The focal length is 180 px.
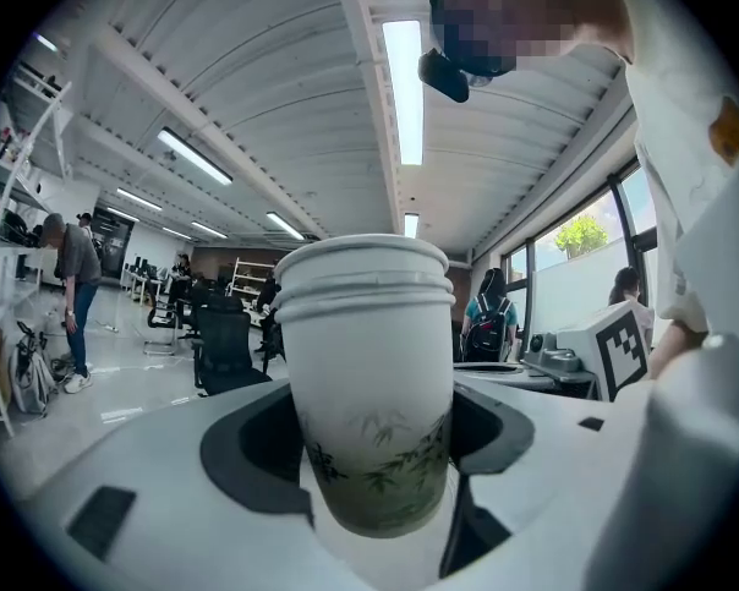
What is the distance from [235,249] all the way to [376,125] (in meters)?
5.67

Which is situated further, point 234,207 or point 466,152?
point 234,207

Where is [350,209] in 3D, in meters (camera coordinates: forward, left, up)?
(3.297, 0.361, 1.628)

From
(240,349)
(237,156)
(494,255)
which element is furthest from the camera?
(494,255)

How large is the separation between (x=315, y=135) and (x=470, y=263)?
427.8 centimetres

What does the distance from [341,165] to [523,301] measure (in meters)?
3.58

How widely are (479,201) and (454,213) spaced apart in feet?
1.71

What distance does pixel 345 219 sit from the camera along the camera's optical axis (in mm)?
3751

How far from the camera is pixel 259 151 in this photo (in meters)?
1.83

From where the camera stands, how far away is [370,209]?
3.20 meters

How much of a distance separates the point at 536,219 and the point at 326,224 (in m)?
4.04

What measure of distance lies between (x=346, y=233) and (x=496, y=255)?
11.527ft

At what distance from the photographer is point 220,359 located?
1340mm

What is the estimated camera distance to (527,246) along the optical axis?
2.45 meters

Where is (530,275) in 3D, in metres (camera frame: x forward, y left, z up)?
(2.374, -2.545, 0.295)

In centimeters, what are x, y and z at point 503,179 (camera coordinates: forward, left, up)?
(174.7, -165.6, 142.7)

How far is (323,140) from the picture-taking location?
1.67 meters

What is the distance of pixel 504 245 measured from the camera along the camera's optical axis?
9.654ft

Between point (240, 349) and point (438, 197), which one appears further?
point (438, 197)

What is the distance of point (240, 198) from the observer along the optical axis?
3155mm

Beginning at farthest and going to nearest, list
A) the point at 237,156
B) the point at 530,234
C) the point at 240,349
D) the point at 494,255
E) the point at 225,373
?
the point at 494,255
the point at 530,234
the point at 237,156
the point at 240,349
the point at 225,373

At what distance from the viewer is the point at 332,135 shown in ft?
5.24
